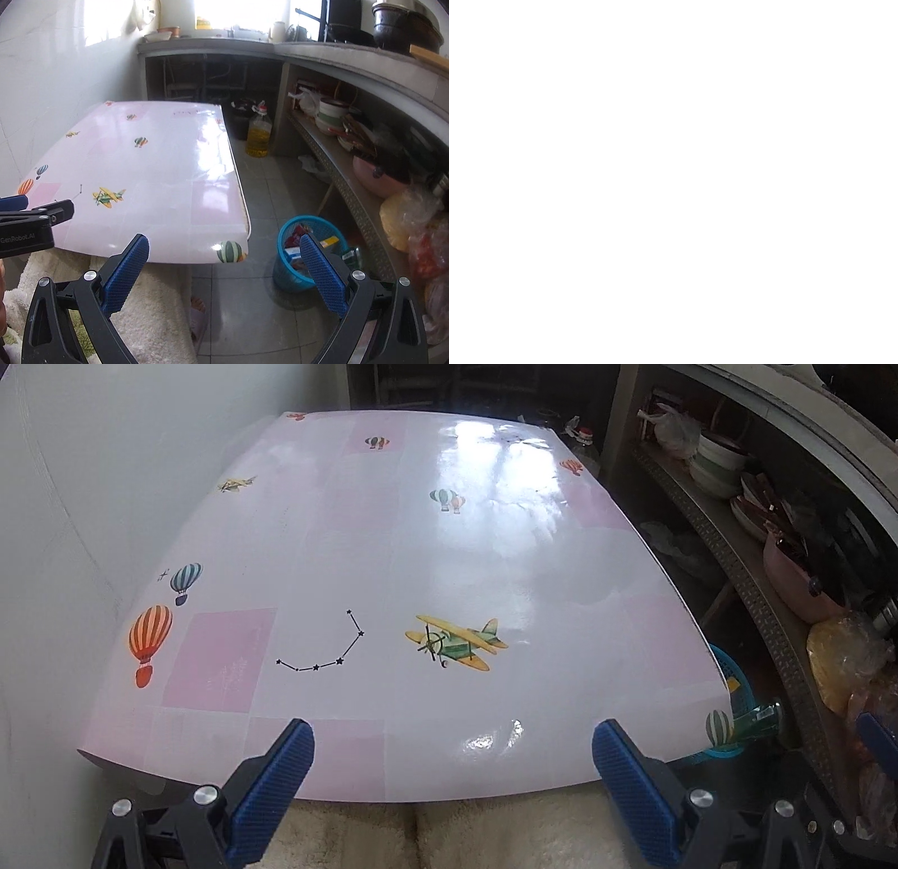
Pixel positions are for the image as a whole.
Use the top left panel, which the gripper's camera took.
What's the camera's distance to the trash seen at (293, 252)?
52.1 centimetres.
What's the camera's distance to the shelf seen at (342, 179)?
53.6 centimetres.
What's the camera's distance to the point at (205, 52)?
104.0 centimetres.
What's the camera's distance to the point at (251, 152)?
126.9 centimetres.
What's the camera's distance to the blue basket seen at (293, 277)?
46.1 centimetres.
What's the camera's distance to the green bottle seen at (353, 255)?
37.9 centimetres.
